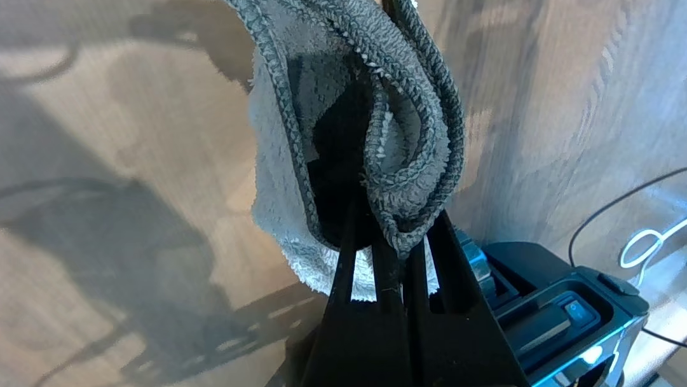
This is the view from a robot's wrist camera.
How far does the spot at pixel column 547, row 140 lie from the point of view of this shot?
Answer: 0.588 metres.
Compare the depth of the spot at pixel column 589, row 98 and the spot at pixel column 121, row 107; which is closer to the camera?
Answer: The spot at pixel column 121, row 107.
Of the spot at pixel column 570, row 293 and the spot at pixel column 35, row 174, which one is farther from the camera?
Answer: The spot at pixel column 570, row 293.
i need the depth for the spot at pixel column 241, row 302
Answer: 0.497 metres.
